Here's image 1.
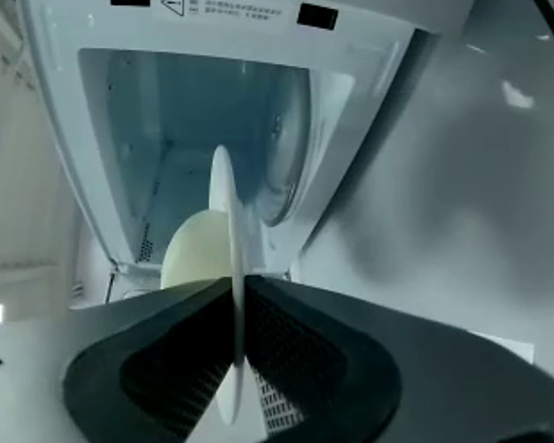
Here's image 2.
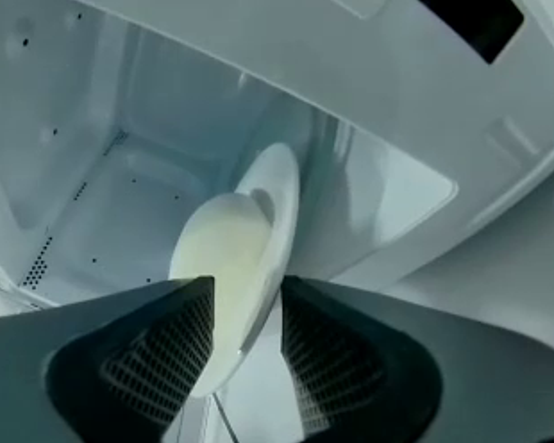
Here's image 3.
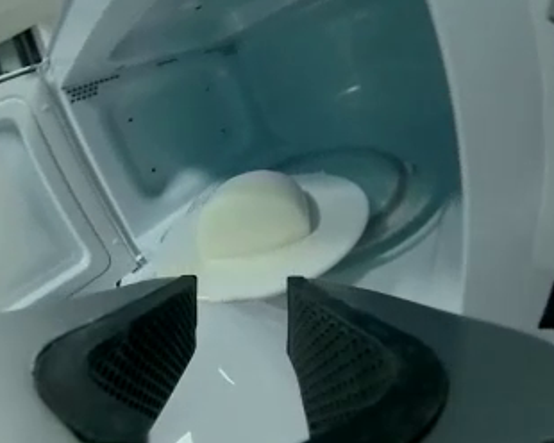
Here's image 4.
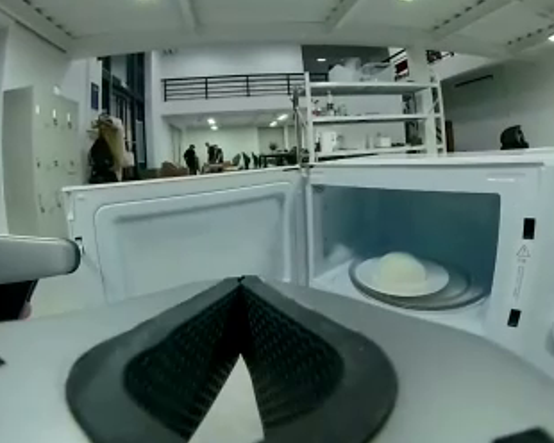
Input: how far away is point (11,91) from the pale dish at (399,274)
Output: Approx. 335.1 cm.
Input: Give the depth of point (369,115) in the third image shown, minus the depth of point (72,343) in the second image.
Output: 25.8 cm.
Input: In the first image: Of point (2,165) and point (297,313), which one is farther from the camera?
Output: Point (2,165).
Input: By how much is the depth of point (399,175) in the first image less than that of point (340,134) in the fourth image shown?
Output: 314.5 cm.
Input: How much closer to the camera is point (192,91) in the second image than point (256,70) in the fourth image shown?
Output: 346.0 cm.
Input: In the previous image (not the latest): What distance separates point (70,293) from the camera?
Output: Approx. 23.1 cm.
